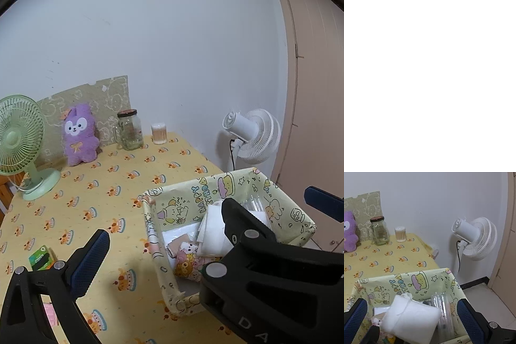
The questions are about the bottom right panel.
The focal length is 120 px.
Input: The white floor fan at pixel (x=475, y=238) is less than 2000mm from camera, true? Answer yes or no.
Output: Yes.
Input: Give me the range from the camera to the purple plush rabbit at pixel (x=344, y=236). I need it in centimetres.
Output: 48.0cm.
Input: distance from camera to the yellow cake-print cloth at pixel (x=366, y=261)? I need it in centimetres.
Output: 44.5cm.
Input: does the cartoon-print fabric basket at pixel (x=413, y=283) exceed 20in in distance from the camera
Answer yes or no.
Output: No.
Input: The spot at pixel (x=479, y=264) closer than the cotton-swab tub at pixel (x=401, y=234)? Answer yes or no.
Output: No.
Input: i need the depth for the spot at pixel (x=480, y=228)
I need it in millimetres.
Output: 674mm.
